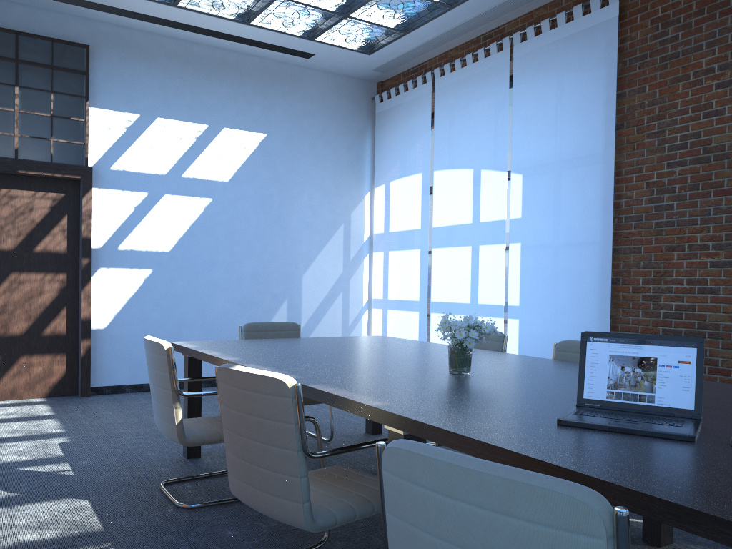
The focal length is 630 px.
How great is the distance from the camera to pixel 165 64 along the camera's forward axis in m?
7.13

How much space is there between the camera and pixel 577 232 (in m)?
5.67

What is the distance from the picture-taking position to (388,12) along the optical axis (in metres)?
6.43

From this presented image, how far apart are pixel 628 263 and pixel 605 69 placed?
168 centimetres

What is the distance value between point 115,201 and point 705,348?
19.3 feet

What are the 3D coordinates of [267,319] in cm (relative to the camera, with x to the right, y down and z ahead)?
(-122, 24, 788)

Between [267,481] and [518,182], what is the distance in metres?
4.75

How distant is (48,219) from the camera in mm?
6595

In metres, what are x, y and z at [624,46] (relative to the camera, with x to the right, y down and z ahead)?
(2.19, -2.14, 5.37)

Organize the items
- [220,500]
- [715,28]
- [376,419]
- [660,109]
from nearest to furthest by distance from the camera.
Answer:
[376,419]
[220,500]
[715,28]
[660,109]

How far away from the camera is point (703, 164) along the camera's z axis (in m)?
4.79

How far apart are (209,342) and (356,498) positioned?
2.35m

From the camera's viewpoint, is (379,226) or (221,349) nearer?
(221,349)

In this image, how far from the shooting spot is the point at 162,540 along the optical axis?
3040 mm

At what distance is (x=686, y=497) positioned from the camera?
1321mm

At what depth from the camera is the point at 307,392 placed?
2679 millimetres

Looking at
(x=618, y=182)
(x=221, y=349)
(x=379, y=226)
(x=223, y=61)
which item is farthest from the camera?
(x=379, y=226)

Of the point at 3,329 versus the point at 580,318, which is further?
the point at 3,329

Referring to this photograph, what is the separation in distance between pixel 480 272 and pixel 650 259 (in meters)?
1.93

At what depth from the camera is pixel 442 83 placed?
731 cm

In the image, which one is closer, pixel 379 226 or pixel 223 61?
pixel 223 61

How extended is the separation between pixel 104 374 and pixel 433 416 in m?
5.70

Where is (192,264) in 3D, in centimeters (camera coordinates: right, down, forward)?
(-201, -41, 736)
